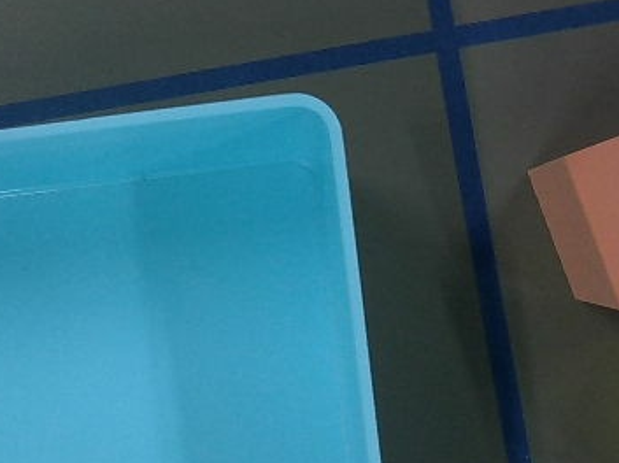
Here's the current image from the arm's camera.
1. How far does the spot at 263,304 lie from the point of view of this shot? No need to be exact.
14 inches
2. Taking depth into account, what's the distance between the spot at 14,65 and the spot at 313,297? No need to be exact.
7 inches
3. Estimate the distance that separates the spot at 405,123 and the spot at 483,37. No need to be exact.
2 inches
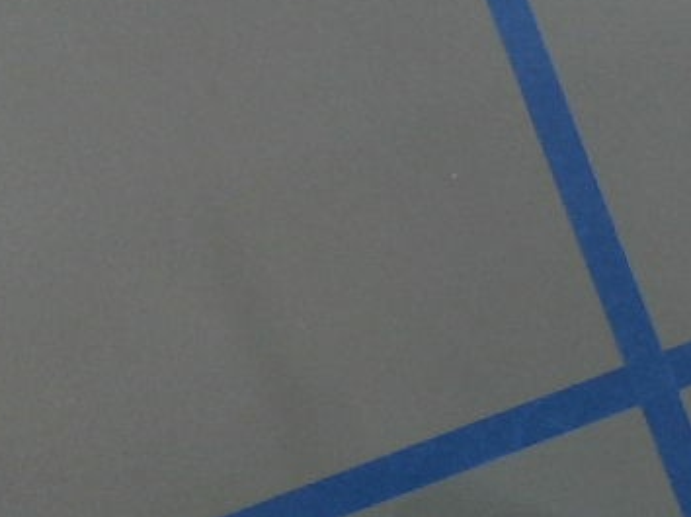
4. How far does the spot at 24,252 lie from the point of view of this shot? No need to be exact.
9 inches
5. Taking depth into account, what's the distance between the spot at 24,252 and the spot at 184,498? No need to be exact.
3 inches
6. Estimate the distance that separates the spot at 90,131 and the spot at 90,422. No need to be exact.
3 inches
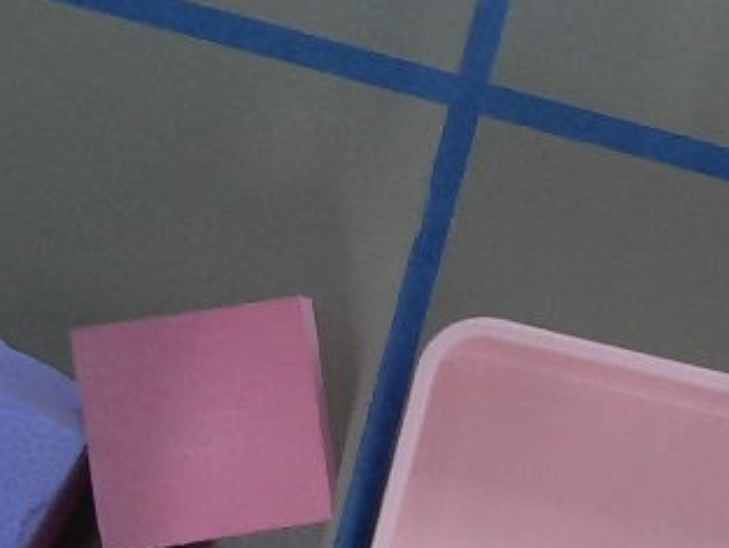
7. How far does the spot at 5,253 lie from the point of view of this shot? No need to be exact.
13 inches
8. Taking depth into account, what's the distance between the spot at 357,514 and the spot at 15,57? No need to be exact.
7 inches
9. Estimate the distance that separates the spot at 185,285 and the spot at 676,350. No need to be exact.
6 inches
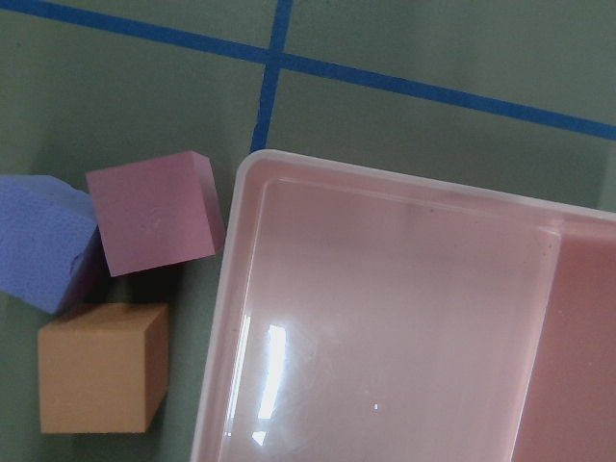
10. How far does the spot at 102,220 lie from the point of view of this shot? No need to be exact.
10 inches
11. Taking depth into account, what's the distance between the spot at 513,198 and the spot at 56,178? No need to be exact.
11 inches
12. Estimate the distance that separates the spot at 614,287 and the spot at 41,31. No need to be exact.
16 inches
